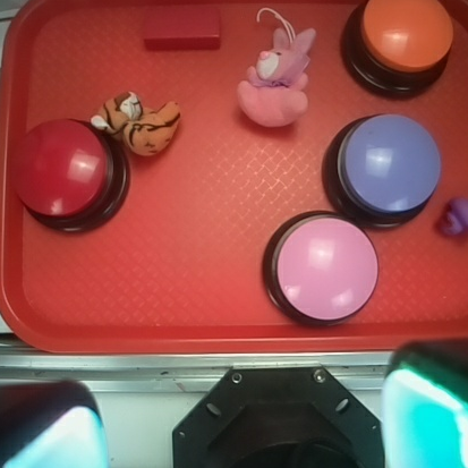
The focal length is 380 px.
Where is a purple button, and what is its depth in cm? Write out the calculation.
Position in the image: (390, 163)
Edges: (389, 115), (389, 222)
Size in pixels = 222 - 115 = 107 px
Actual size ≈ 7.8 cm
Depth = focal length · actual size / size in pixels = 380 · 7.8 / 107 = 27.7 cm
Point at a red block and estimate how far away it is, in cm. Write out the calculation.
Position in the image: (181, 26)
Edges: (144, 29), (220, 27)
Size in pixels = √((220 - 144)² + (29 - 27)²) = 76 px
Actual size ≈ 6.2 cm
Depth = focal length · actual size / size in pixels = 380 · 6.2 / 76 = 31.0 cm
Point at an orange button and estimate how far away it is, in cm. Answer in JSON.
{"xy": [406, 28], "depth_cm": 26.6}
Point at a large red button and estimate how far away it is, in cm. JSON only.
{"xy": [62, 173], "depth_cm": 26.5}
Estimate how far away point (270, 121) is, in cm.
27.9
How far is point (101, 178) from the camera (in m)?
0.270
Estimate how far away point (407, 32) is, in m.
0.267
